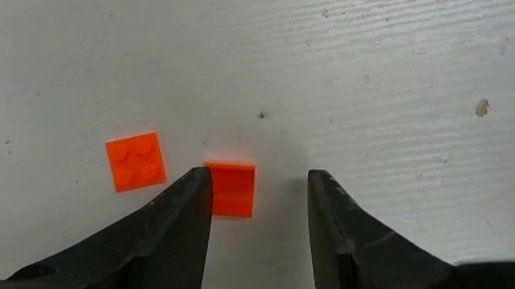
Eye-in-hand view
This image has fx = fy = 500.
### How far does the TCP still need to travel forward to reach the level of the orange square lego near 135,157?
Around 10 millimeters forward.

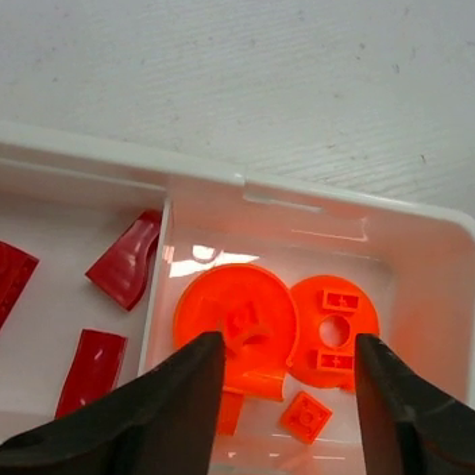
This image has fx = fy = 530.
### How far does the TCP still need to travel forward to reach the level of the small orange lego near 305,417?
Around 14 millimeters forward.

